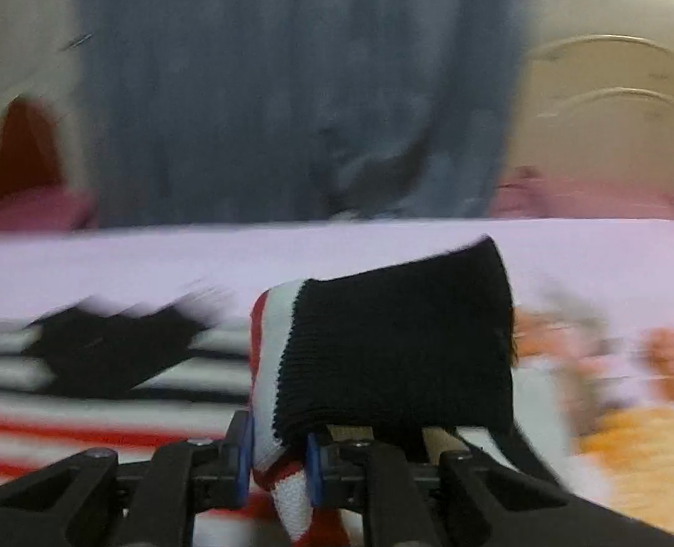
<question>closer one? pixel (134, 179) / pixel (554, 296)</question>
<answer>Pixel (554, 296).</answer>
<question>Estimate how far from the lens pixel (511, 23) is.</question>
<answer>118 centimetres.</answer>
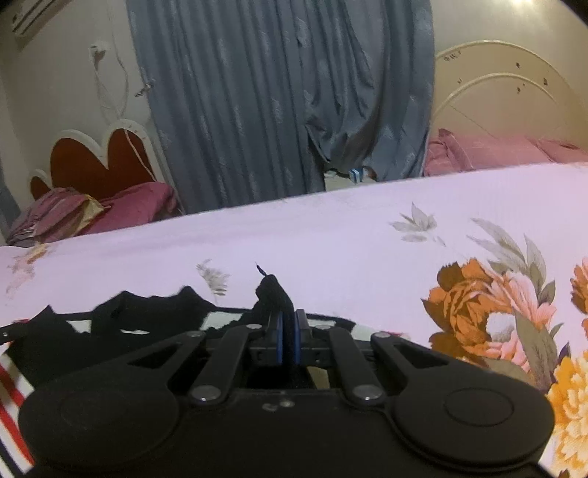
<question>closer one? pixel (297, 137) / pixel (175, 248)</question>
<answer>Pixel (175, 248).</answer>
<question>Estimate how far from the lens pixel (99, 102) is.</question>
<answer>120 centimetres.</answer>
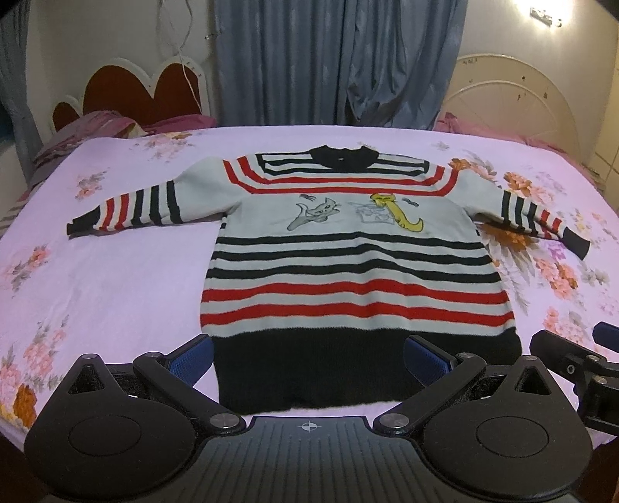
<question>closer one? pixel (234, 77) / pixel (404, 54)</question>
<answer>Pixel (404, 54).</answer>
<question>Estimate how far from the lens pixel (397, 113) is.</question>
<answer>153 centimetres.</answer>
